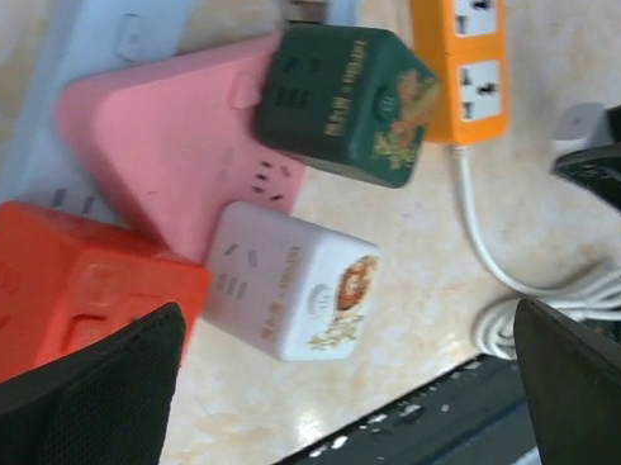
Is the measured width of the white plug seen at <293, 267> above 200 millimetres?
A: No
B: Yes
=> A
Which vertical direction in the frame gets the white plug seen at <293, 267> over to the dark green cube socket seen at <349, 96>?
A: up
B: down
=> A
